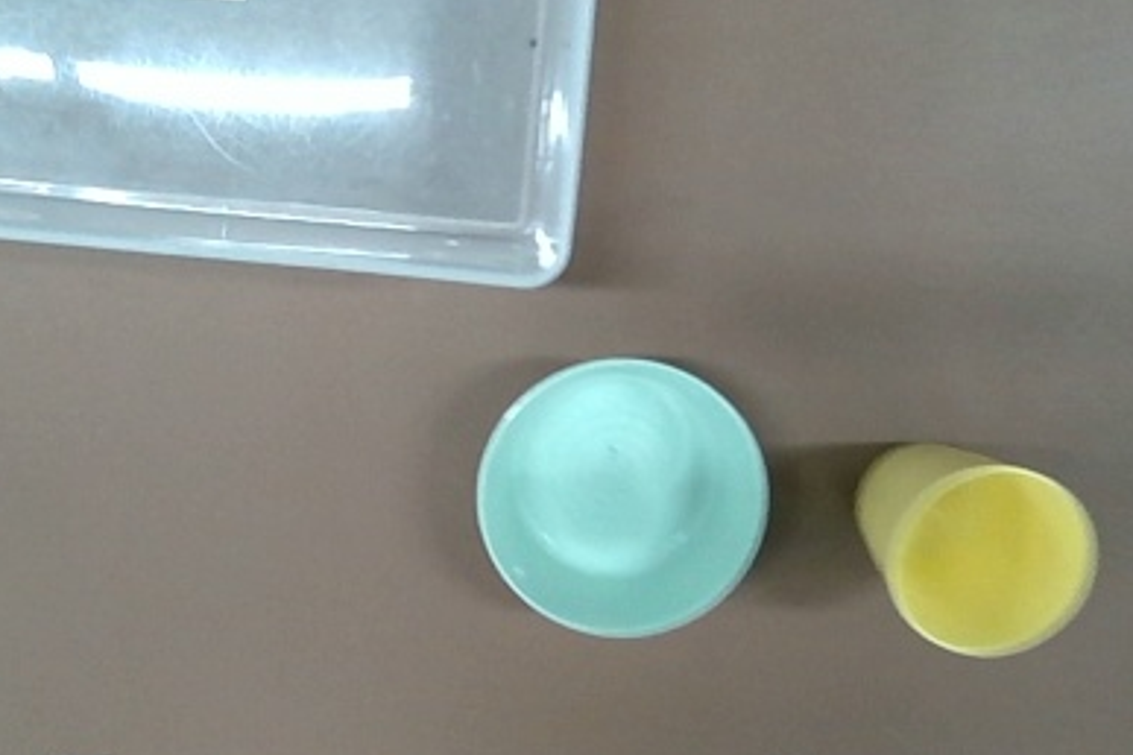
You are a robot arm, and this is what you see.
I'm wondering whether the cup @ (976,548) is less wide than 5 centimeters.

nope

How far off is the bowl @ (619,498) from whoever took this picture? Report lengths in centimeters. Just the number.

51.5

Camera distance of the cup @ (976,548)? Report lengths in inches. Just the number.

19.2

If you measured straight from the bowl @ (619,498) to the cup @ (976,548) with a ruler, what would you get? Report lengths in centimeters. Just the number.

15.5

